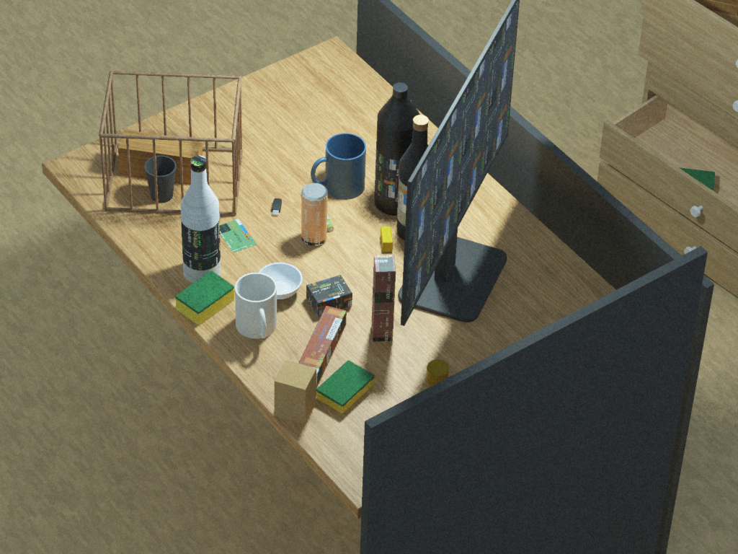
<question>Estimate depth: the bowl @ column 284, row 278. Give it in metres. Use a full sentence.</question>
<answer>The bowl @ column 284, row 278 sits 4.78 metres from the camera.</answer>
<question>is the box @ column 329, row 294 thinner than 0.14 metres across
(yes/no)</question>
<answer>yes</answer>
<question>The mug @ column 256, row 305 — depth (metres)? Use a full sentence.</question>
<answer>From the look of it, the mug @ column 256, row 305 is 4.61 metres from the camera.</answer>
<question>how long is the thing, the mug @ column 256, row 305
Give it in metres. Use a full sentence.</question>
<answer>The span of the mug @ column 256, row 305 along its longest direction is 0.13 metres.</answer>
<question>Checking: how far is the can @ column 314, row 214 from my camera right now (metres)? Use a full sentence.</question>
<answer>The picture puts the can @ column 314, row 214 at a depth of 4.80 metres.</answer>
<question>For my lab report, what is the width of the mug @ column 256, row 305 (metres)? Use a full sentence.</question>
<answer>A grasp on the mug @ column 256, row 305 requires a jaw opening of about 0.08 metres.</answer>
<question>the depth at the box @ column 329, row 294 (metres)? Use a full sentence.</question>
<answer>The scene depth at the box @ column 329, row 294 is 4.71 metres.</answer>
